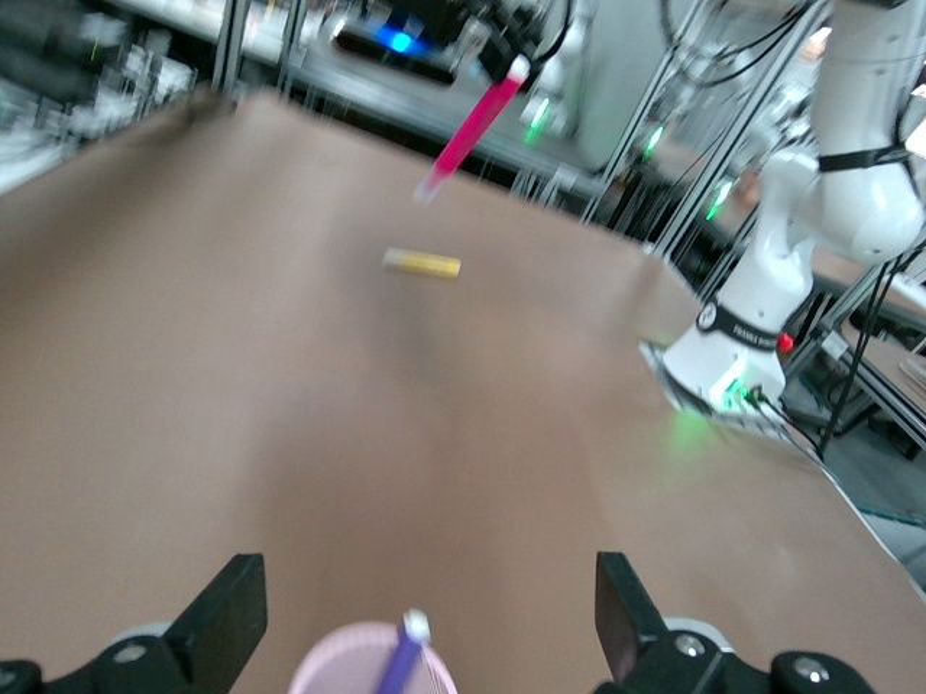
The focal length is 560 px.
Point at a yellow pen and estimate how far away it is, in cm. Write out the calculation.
Position in the image: (423, 263)
Edge pixels: (383, 256), (459, 269)
Size in pixels = √((459 − 383)² + (269 − 256)²) = 77 px
True size ≈ 13.0 cm
Depth = focal length × true size ÷ size in pixels = 560 × 13.0 ÷ 77 = 94.5 cm
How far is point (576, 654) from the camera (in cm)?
45.6
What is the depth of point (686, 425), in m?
0.828
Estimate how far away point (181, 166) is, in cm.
87.3
